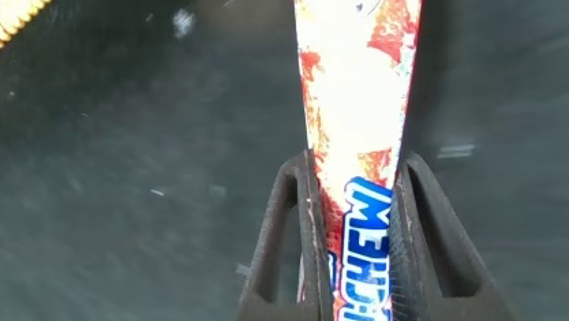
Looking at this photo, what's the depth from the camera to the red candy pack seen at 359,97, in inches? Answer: 3.6
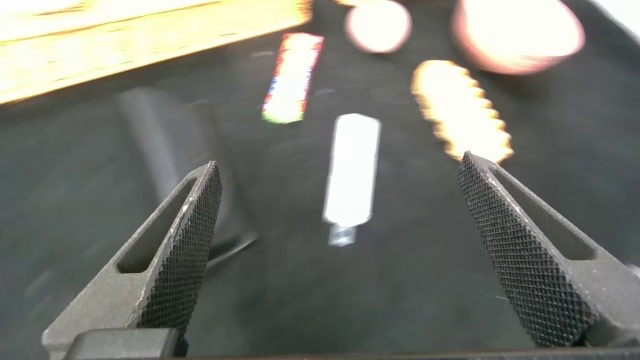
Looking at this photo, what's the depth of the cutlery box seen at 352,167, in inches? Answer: 13.1
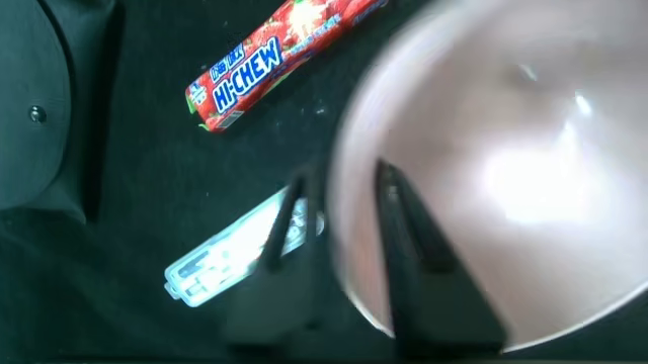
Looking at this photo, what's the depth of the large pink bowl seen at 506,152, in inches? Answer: 6.9
